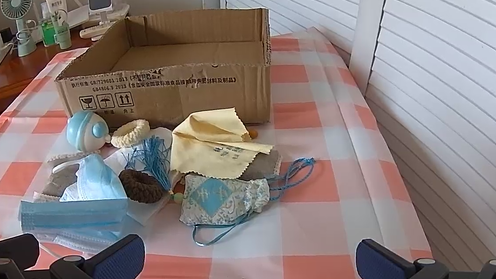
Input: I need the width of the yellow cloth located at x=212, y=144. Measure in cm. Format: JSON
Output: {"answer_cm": 6}
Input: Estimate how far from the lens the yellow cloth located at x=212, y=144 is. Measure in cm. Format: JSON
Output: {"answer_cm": 33}
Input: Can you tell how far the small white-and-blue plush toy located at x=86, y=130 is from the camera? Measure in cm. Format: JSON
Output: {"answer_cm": 32}
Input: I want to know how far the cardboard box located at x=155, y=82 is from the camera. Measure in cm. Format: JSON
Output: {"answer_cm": 33}
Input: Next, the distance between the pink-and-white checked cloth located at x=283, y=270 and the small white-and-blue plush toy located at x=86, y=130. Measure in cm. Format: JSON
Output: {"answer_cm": 24}
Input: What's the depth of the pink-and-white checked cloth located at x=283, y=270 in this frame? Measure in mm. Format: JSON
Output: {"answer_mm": 238}
